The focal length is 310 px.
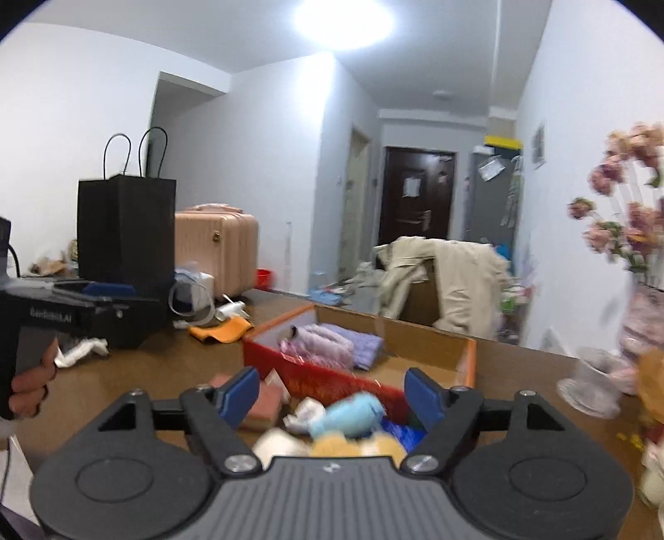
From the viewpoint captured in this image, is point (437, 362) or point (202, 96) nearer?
point (437, 362)

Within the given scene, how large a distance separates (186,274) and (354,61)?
3249mm

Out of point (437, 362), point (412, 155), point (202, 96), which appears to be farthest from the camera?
point (412, 155)

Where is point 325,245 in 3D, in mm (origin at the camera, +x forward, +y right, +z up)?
(3372, -101, 598)

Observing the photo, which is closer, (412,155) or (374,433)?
(374,433)

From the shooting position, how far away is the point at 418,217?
462.6 centimetres

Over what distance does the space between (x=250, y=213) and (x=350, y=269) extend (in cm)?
173.8

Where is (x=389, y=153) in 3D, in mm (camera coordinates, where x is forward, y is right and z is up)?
(4539, 885, 2374)

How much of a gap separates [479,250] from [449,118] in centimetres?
381.4

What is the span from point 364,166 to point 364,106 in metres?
0.883

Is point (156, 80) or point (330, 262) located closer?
point (156, 80)

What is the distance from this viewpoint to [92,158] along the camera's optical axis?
5.965 feet

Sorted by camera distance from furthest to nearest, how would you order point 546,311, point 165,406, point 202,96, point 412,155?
point 412,155 → point 202,96 → point 546,311 → point 165,406

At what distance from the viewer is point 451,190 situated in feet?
14.181

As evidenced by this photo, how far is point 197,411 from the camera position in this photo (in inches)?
3.08

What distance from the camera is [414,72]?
2.704 meters

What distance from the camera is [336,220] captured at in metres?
3.528

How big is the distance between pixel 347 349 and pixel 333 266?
3.268m

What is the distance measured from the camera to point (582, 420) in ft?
1.215

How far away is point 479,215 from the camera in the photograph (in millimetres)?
2744

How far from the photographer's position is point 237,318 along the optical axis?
2.073 ft

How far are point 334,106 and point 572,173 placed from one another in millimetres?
2541

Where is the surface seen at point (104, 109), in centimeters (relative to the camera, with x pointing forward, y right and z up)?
(173.2, -201.5, 166.5)
